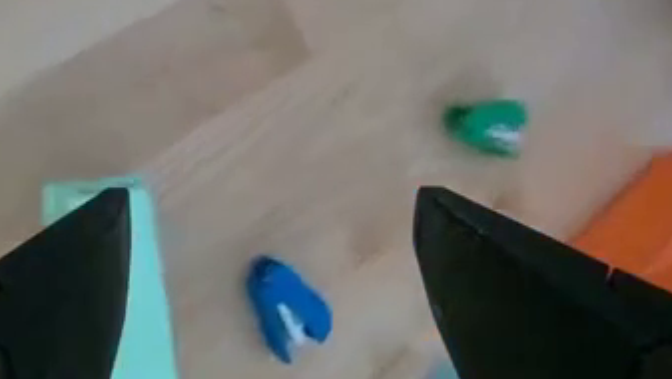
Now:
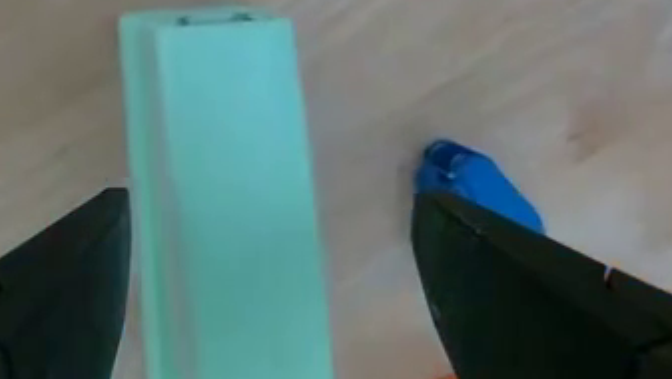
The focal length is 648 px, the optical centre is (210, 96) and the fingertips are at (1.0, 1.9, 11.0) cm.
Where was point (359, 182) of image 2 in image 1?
[204, 289]
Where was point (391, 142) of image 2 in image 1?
[227, 258]
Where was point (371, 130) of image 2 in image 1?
[213, 251]
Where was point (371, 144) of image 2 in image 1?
[212, 261]
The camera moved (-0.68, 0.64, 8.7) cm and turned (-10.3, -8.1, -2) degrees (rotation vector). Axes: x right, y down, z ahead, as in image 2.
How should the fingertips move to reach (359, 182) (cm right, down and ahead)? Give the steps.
Match in image 1: (204, 289)
Lens distortion: small
Without the rotation = (204, 289) rotated by (10.3, 8.1, 2) degrees = (290, 169)
Disparity in x = 290 - 359 = -69 px
Pixels from centre = 290 - 210 = 80 px
Depth = (focal length · move right - pixels from centre · move ahead) / disparity = (648 · (-0.68) - 80 · 8.7) / (-69) = (-440.64 - 696) / (-69) = -1136.64 / (-69) = 16.5 cm
Right of the camera = (x - centre x) · depth / focal length = (359 - 210) · 16.5 / 648 = 3.8 cm
Down from the camera = (y - centre y) · depth / focal length = (182 - 96) · 16.5 / 648 = 2.2 cm
Offset = (right, down, depth) - fingertips = (3.8, 2.2, 16.5) - (1.0, 1.9, 11.0) = (2.8, 0.3, 5.5) cm
Between the fingers? no
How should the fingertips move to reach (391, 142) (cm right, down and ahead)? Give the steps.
Match in image 1: (227, 258)
Lens distortion: small
Without the rotation = (227, 258) rotated by (10.3, 8.1, 2) degrees = (314, 142)
Disparity in x = 314 - 391 = -77 px
Pixels from centre = 314 - 210 = 104 px
Depth = (focal length · move right - pixels from centre · move ahead) / disparity = (648 · (-0.68) - 104 · 8.7) / (-77) = (-440.64 - 904.8) / (-77) = -1345.44 / (-77) = 17.5 cm
Right of the camera = (x - centre x) · depth / focal length = (391 - 210) · 17.5 / 648 = 4.9 cm
Down from the camera = (y - centre y) · depth / focal length = (142 - 96) · 17.5 / 648 = 1.2 cm
Offset = (right, down, depth) - fingertips = (4.9, 1.2, 17.5) - (1.0, 1.9, 11.0) = (3.9, -0.7, 6.5) cm
Between the fingers? no
